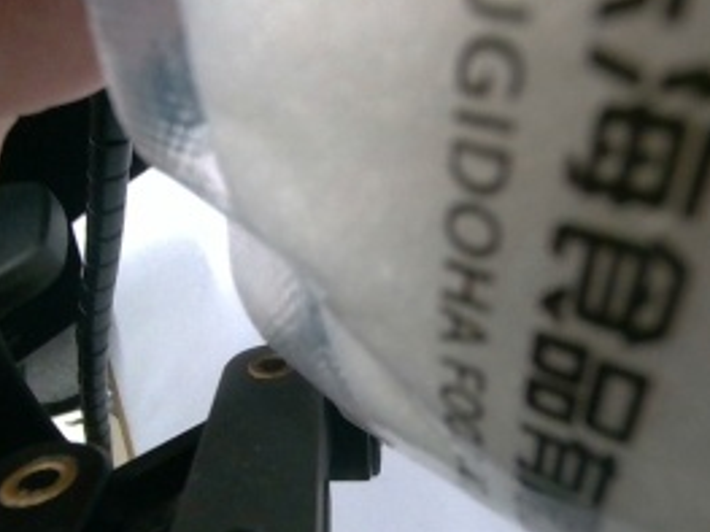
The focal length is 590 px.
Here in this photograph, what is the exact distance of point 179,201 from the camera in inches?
15.84

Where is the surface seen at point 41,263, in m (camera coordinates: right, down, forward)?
(-0.138, -0.002, 0.275)

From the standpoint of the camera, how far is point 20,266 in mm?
270

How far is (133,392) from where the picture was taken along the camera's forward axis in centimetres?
31.7

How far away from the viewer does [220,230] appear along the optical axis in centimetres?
36.4

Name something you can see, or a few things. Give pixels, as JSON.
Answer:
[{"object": "printed pouch", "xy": [600, 190]}]

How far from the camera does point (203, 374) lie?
0.988 feet

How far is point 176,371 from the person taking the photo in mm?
311

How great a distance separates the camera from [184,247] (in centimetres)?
37.0

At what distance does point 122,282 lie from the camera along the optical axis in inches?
14.91

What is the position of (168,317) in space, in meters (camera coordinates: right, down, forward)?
(-0.102, 0.028, 0.340)
